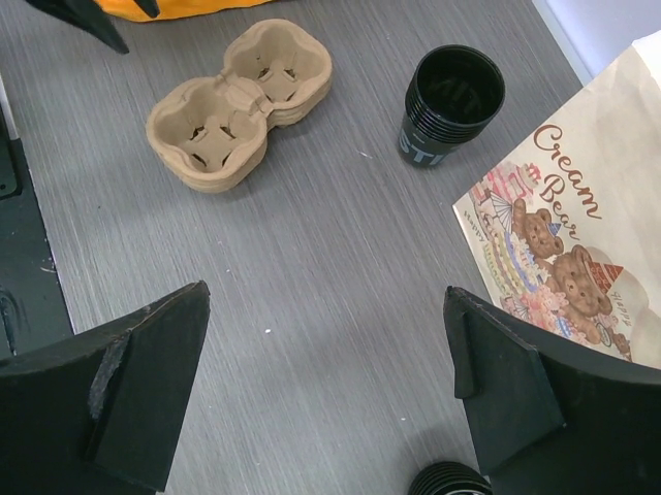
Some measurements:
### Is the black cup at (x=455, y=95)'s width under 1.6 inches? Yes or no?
no

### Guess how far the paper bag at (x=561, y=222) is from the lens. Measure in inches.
Roughly 13.0 inches.

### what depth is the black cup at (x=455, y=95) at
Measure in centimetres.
Close to 44.7 centimetres.

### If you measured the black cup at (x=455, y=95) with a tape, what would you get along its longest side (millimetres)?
About 133 millimetres.

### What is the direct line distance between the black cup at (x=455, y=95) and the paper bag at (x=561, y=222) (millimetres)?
roughly 196 millimetres

